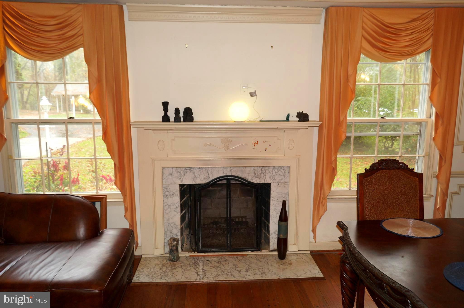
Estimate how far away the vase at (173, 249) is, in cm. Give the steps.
Opposite edges: (173, 237), (173, 261)
Physical size: about 24.3 cm
Apparent size = 261 - 237 = 24 px
Focal length: about 350 px
Distance from the camera = focal length * physical size / apparent size = 350 * 24.3 / 24 = 354.4 cm
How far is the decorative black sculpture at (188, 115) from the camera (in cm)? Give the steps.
Opposite edges: (187, 106), (187, 122)
Physical size: about 14.4 cm
Apparent size = 122 - 106 = 16 px
Distance from the camera = focal length * physical size / apparent size = 350 * 14.4 / 16 = 315.0 cm
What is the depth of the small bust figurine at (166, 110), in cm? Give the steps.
Opposite edges: (165, 101), (165, 122)
Physical size: about 19.6 cm
Apparent size = 122 - 101 = 21 px
Distance from the camera = focal length * physical size / apparent size = 350 * 19.6 / 21 = 326.7 cm
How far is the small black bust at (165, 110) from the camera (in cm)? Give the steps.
Opposite edges: (165, 101), (165, 122)
Physical size: about 19.6 cm
Apparent size = 122 - 101 = 21 px
Distance from the camera = focal length * physical size / apparent size = 350 * 19.6 / 21 = 326.7 cm
